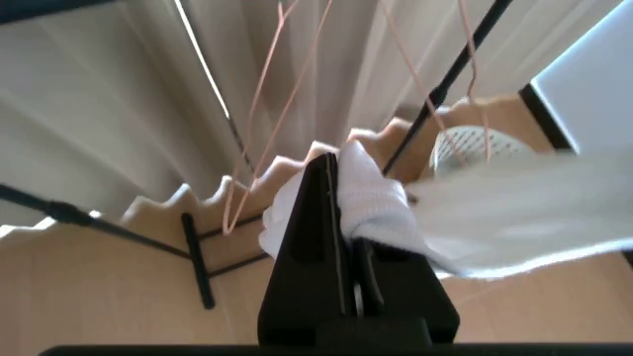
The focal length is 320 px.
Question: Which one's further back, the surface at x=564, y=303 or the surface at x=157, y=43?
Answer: the surface at x=564, y=303

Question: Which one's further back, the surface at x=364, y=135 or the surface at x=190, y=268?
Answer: the surface at x=364, y=135

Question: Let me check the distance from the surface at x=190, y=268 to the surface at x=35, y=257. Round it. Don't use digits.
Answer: sixty-six centimetres

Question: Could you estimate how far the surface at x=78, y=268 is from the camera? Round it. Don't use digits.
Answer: one hundred thirty-two centimetres

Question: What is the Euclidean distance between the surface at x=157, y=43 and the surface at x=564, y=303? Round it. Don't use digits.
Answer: one hundred seventy-one centimetres

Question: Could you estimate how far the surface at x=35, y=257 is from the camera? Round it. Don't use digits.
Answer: one hundred thirty-three centimetres

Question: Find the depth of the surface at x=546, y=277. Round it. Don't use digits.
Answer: one hundred thirty-seven centimetres

